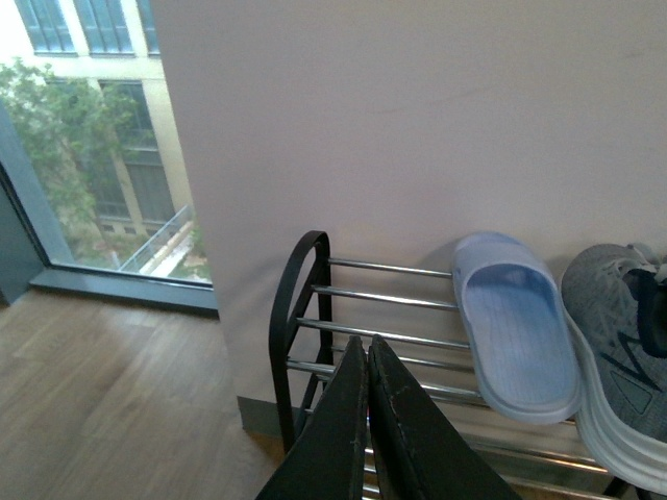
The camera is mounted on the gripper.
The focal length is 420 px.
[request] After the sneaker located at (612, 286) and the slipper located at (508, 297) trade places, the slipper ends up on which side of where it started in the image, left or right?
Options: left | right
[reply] right
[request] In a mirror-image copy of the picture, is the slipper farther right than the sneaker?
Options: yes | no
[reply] yes
